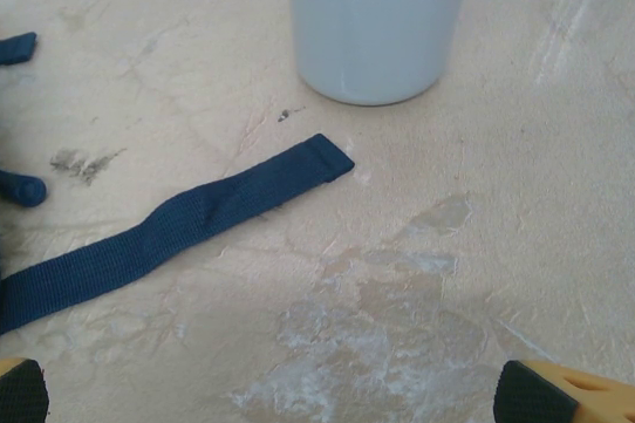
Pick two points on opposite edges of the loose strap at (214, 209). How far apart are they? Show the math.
Actual span ≈ 15.0 cm
Edges: (0, 313), (340, 149)
Span in pixels = √((340 − 0)² + (313 − 149)²) = 377 px
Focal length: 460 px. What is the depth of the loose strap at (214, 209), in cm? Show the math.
Distance from the camera = focal length × actual span / span in pixels = 460 × 15.0 / 377 = 18.3 cm
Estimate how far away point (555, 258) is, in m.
0.16
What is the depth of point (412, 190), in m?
0.19
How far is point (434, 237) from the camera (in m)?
0.17
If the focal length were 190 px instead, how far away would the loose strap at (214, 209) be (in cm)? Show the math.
Distance from the camera = focal length × actual span / span in pixels = 190 × 15.0 / 377 = 7.6 cm
